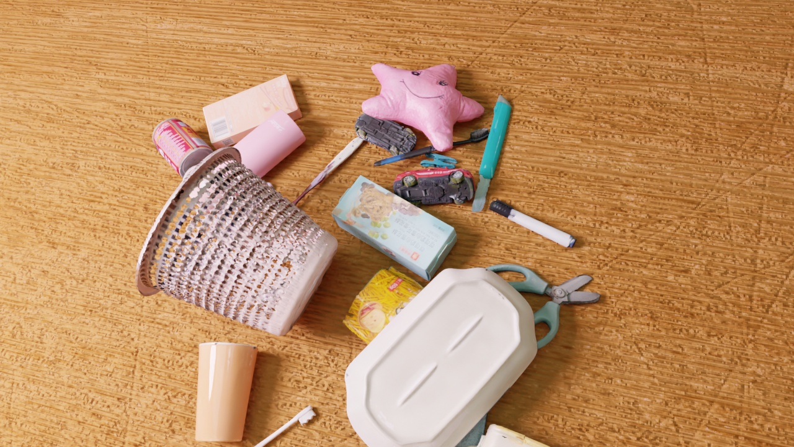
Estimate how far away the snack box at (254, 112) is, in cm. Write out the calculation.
Edges: (207, 129), (294, 95)
Actual span across the view ≈ 15.9 cm
Apparent span = √((294 − 207)² + (129 − 95)²) = 93 px
Focal length ≈ 570 px
Distance from the camera = focal length × actual span ÷ apparent span = 570 × 15.9 ÷ 93 = 97.5 cm
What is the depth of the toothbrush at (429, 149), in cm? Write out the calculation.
Edges: (376, 165), (489, 130)
Actual span across the view ≈ 18.2 cm
Apparent span = √((489 − 376)² + (165 − 130)²) = 118 px
Distance from the camera = focal length × actual span ÷ apparent span = 570 × 18.2 ÷ 118 = 87.9 cm
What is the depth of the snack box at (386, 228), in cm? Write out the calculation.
Edges: (342, 194), (445, 257)
Actual span across the view ≈ 17.5 cm
Apparent span = √((445 − 342)² + (257 − 194)²) = 121 px
Distance from the camera = focal length × actual span ÷ apparent span = 570 × 17.5 ÷ 121 = 82.4 cm
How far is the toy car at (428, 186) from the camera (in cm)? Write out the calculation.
Edges: (393, 187), (474, 185)
Actual span across the view ≈ 12.1 cm
Apparent span = √((474 − 393)² + (187 − 185)²) = 81 px
Distance from the camera = focal length × actual span ÷ apparent span = 570 × 12.1 ÷ 81 = 85.1 cm
